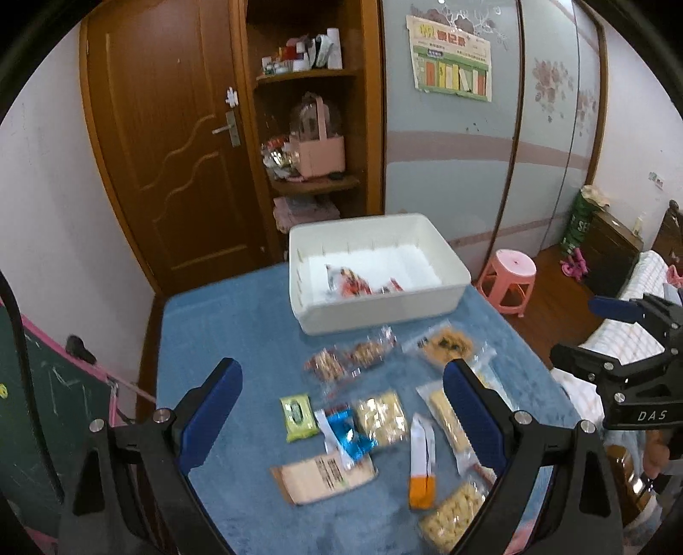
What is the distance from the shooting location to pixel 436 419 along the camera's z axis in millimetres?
320

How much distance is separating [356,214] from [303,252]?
483 millimetres

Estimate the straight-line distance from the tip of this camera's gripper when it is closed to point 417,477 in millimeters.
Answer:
237

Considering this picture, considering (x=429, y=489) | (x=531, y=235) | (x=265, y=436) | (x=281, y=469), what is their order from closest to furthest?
(x=429, y=489) → (x=281, y=469) → (x=265, y=436) → (x=531, y=235)

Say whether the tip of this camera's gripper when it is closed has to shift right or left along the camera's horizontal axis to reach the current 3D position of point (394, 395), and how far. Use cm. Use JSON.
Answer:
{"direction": "right", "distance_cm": 7.6}

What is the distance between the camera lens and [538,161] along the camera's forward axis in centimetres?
103.1

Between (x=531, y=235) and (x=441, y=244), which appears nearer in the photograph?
(x=441, y=244)

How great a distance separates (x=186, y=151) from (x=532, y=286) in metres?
1.926

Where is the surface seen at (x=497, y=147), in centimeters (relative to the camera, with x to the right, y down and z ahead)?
(71.4, -63.8, 90.3)

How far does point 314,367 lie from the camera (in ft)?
1.269

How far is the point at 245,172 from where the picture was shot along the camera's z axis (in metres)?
1.233

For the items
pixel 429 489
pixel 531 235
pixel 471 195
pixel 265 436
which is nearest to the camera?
pixel 429 489

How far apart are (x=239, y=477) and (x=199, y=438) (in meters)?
0.308

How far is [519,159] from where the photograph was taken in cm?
98.3

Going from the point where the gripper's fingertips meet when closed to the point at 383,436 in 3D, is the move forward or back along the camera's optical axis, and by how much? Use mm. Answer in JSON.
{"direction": "forward", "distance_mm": 165}

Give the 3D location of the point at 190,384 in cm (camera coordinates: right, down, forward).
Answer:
(-25.7, 16.4, 38.0)

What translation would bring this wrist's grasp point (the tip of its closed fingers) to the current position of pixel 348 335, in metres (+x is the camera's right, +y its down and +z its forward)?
(0.016, 0.045, 0.320)

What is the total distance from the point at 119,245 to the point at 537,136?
7.658 ft

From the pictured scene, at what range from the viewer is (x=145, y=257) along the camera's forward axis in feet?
4.220

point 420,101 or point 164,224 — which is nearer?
point 420,101

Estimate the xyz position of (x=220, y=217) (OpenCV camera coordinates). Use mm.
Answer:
(-675, -404, 1342)

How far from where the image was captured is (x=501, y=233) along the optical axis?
130.2cm

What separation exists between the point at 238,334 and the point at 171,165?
3.776ft

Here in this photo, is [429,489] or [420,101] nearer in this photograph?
[429,489]

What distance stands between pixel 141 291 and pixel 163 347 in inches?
46.36

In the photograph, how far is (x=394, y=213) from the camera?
3.194 feet

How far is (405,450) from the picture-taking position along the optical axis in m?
0.299
